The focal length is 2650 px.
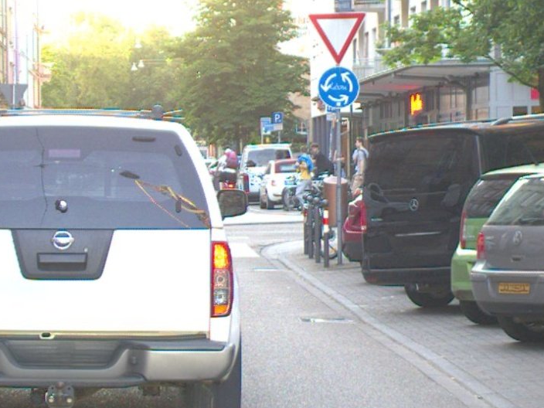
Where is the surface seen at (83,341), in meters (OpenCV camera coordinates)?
(-0.93, 0.68, 13.10)

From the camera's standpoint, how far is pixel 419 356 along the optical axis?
21.0 meters

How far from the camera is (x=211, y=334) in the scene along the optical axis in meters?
13.1

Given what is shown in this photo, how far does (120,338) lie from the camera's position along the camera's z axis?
13.0m

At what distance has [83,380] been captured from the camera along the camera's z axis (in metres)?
13.0

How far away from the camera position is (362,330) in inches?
973

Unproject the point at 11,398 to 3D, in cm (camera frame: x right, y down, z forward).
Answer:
(-137, 102, 1394)

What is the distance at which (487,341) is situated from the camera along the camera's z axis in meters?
22.6

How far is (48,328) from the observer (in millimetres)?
13022

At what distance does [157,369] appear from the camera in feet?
42.7

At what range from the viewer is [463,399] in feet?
57.3

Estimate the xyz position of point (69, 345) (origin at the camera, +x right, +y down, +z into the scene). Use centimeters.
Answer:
(-100, 70, 1306)

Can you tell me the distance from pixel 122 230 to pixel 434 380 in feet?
20.2
